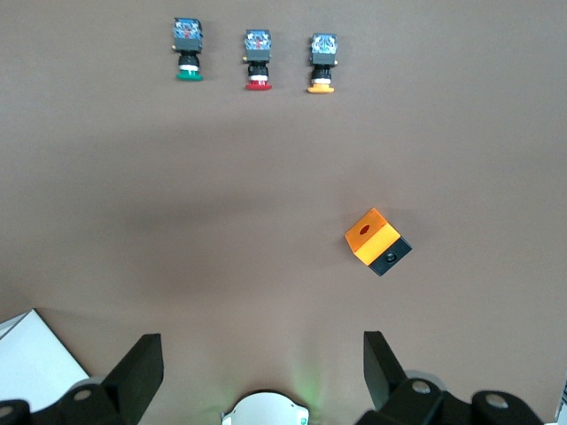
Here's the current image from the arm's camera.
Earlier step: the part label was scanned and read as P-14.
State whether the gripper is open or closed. The gripper is open, with its two black fingers spread apart.
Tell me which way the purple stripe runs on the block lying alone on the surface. The block has no purple stripe; it is orange and yellow with a black end.
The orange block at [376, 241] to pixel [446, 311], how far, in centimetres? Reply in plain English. Roughly 27.9 cm in a straight line.
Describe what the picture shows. A wrist camera view shows a plain grey-brown surface with three small devices with coloured ends in a row at the top, an orange and black block at right, a white object at lower left, and black gripper parts along the bottom edge.
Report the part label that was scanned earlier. The scanned part label was P-14.
